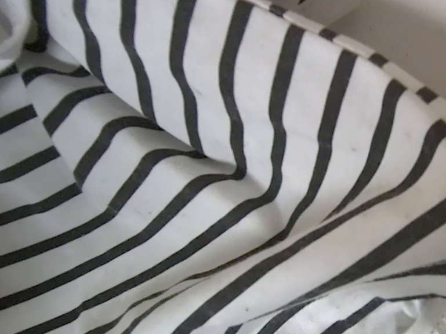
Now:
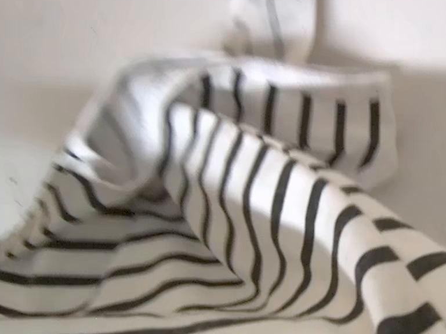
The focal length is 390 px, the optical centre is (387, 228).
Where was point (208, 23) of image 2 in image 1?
out of view
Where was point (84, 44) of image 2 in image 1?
out of view
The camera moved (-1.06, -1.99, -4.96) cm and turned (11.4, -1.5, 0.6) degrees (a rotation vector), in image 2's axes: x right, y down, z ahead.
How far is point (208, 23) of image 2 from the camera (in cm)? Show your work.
Same point in image 1: out of view, so can't triangulate
Depth by eye ≈ 27.0 cm
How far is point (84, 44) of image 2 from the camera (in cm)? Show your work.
Same point in image 1: out of view, so can't triangulate
Depth by eye ≈ 31.8 cm
